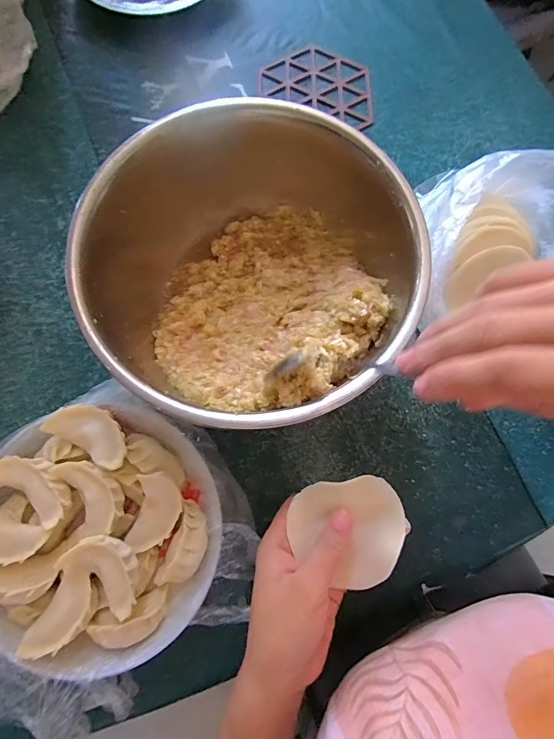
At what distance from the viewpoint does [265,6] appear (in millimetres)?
483

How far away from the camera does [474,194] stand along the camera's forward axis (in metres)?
0.307

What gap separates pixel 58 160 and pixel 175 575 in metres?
0.426

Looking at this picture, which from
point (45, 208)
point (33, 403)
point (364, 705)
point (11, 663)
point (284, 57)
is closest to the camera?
point (364, 705)

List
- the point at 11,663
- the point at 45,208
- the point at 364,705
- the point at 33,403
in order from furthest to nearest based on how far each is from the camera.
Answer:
the point at 45,208, the point at 33,403, the point at 11,663, the point at 364,705

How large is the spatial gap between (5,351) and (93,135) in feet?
0.816

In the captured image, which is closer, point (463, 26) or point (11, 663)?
point (11, 663)

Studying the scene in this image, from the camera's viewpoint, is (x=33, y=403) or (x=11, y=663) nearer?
(x=11, y=663)

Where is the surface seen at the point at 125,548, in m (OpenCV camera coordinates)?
(-0.111, 0.132, 0.302)

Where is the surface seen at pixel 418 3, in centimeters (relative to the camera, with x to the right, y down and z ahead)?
(16.9, -43.6, 48.8)

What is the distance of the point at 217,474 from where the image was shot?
325mm

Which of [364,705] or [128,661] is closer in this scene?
[364,705]

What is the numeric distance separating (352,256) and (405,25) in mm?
325

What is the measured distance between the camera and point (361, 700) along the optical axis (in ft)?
0.780

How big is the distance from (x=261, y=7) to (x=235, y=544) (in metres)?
0.583

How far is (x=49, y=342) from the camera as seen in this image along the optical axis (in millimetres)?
386

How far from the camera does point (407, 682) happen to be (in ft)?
0.768

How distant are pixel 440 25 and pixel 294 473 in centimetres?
54.0

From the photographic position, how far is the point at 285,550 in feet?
0.898

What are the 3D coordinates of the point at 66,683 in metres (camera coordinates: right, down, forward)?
(-0.146, 0.218, 0.285)

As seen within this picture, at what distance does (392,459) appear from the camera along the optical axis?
1.202 feet

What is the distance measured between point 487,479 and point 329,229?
0.269 meters

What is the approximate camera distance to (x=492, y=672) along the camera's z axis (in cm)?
23.2
